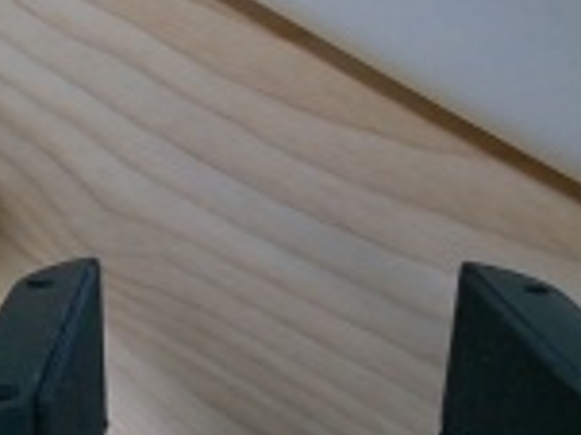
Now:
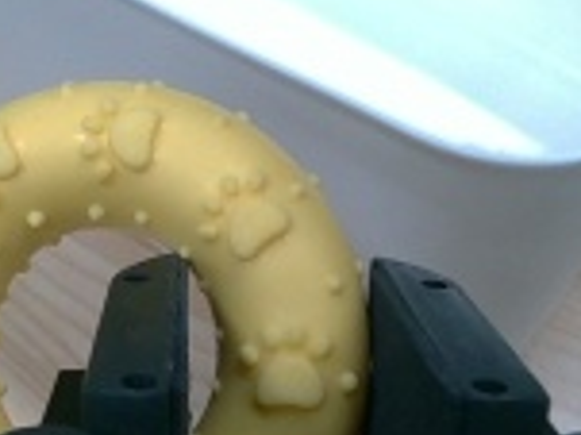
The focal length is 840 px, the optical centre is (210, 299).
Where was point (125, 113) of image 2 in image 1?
moved
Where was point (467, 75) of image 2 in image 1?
out of view
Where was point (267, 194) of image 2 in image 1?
moved
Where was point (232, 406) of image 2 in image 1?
moved
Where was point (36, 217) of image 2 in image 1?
moved
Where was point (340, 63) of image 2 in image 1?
out of view
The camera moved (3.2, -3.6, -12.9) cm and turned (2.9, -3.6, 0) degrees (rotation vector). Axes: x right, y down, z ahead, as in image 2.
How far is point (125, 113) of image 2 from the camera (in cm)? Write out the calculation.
In image 1: it moved, so can't triangulate
Depth ≈ 9.7 cm
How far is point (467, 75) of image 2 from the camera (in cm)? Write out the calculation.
In image 1: out of view, so can't triangulate
Depth ≈ 32.9 cm
